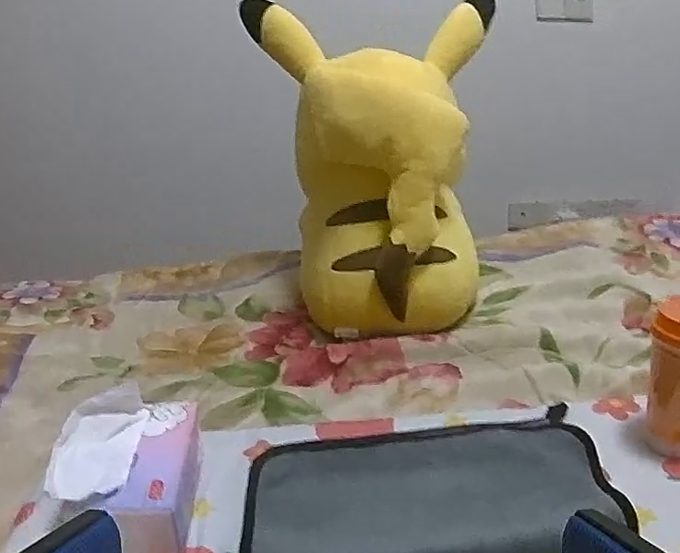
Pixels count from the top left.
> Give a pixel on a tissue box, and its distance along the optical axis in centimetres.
<147, 474>, 51.0cm
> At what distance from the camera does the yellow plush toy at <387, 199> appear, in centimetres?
85.5cm
